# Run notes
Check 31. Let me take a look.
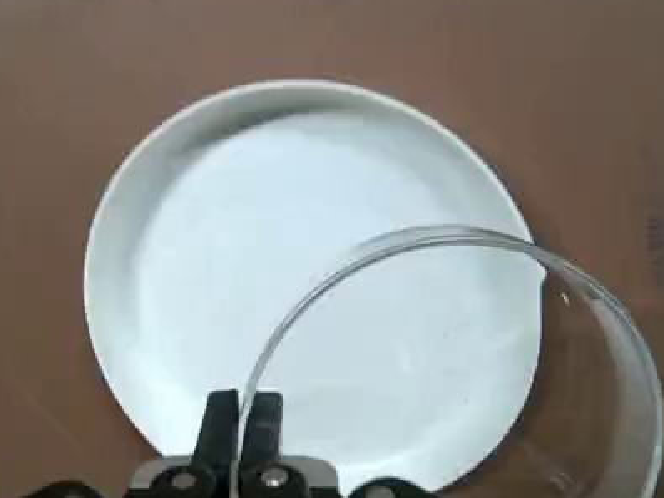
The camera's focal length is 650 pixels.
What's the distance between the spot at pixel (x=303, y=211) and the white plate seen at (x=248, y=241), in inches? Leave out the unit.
1.1
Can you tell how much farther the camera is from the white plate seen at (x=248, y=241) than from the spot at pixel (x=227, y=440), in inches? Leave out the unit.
5.7
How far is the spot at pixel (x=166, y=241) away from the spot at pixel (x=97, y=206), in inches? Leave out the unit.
1.4
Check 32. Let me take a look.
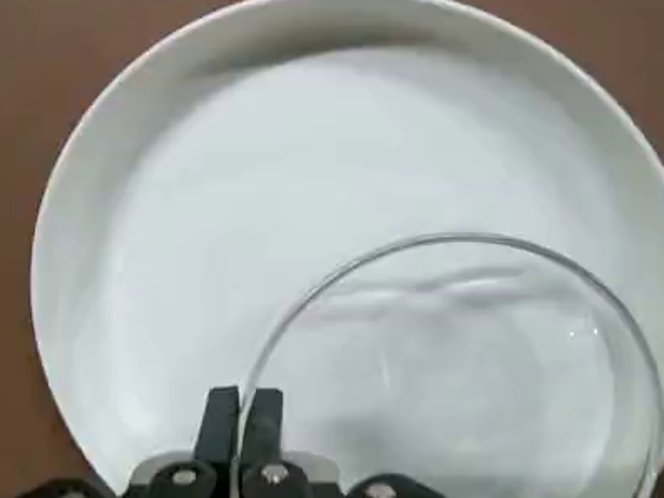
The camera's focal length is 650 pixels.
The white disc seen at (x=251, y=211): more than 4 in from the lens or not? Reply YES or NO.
YES
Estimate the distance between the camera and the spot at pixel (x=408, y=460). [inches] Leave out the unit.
8.2
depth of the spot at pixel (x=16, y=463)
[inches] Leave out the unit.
9.2
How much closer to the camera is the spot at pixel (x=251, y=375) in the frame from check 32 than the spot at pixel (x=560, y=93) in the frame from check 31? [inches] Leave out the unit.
1.4
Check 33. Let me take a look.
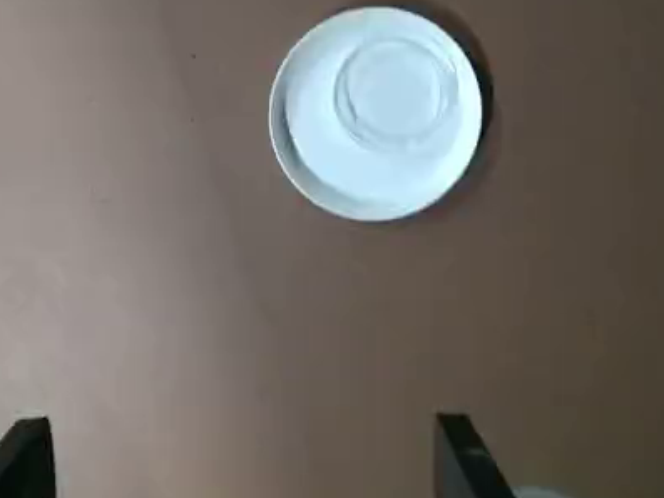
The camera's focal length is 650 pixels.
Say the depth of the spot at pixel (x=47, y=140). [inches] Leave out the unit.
22.6
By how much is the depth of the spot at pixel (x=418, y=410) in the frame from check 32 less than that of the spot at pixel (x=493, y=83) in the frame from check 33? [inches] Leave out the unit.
14.5
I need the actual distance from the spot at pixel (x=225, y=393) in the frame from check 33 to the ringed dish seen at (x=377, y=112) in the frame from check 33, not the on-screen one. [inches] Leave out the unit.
12.4
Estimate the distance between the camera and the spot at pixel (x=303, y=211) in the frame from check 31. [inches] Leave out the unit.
10.4
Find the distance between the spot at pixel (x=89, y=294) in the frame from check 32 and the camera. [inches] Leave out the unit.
8.0
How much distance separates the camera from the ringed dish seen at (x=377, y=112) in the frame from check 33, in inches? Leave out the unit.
22.5
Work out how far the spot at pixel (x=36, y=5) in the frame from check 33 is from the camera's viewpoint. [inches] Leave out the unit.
21.2
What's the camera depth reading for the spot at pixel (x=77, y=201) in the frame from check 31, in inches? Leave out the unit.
11.0
